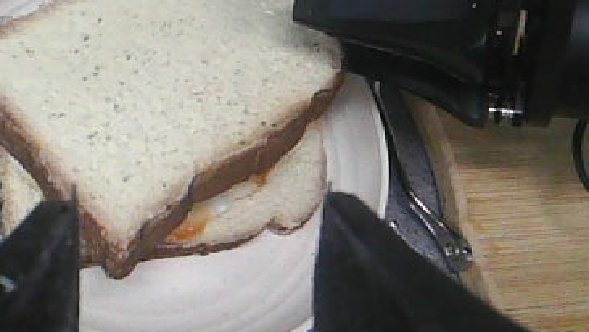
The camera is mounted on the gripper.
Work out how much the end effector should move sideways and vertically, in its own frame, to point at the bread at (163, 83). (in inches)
0.4 to the left, 1.7 down
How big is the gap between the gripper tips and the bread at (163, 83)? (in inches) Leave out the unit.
7.6
